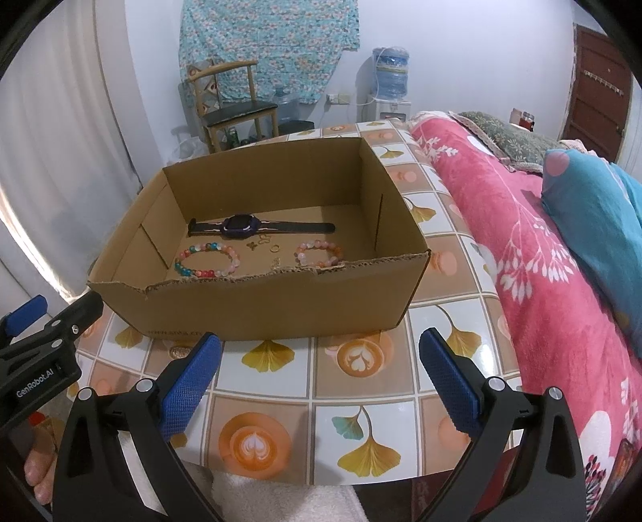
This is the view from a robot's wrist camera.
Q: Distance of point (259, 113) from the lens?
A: Approx. 109.9 cm
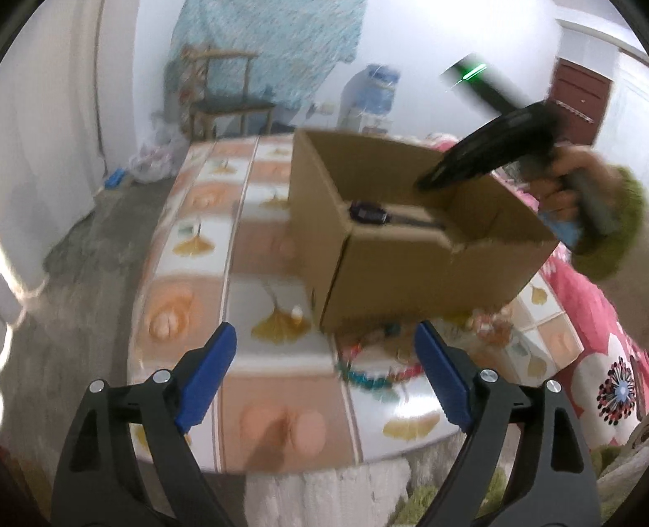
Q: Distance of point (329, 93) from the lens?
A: Approx. 158.0 cm
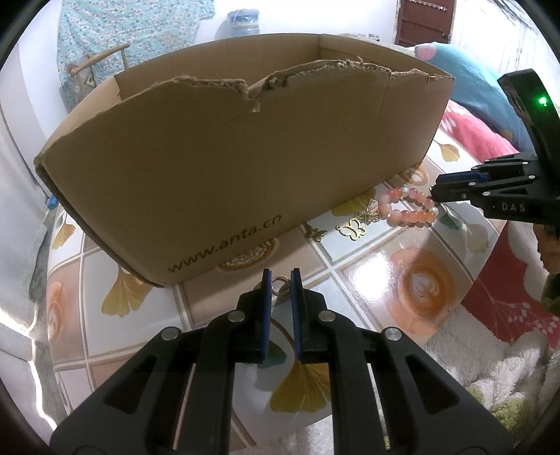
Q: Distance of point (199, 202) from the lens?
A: Approx. 8.7 cm
